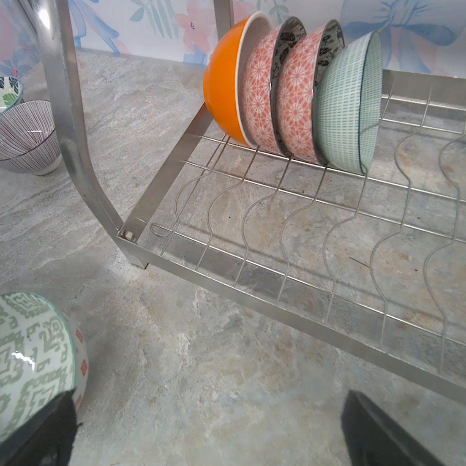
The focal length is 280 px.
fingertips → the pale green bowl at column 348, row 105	0.232 m
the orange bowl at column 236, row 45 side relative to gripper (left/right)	right
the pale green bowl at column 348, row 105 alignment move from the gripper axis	right 0.114 m and up 0.079 m
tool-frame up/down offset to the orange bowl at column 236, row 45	up 0.122 m
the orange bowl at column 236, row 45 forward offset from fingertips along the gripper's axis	0.235 m
